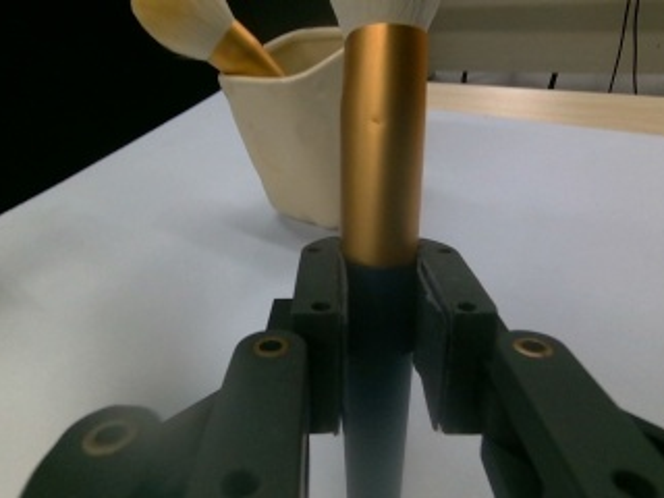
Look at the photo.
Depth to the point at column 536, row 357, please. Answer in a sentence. The camera sees the point at column 536, row 357 at a depth of 0.067 metres.
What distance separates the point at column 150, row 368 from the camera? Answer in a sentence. Relative to the camera, the point at column 150, row 368 sits at a depth of 0.254 metres.
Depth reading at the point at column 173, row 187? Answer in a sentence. The point at column 173, row 187 has a depth from the camera of 0.427 metres.
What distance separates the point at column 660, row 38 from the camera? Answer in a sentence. The point at column 660, row 38 lies at roughly 1.121 metres from the camera.
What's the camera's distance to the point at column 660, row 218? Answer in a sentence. Relative to the camera, the point at column 660, row 218 sits at a depth of 0.241 metres.
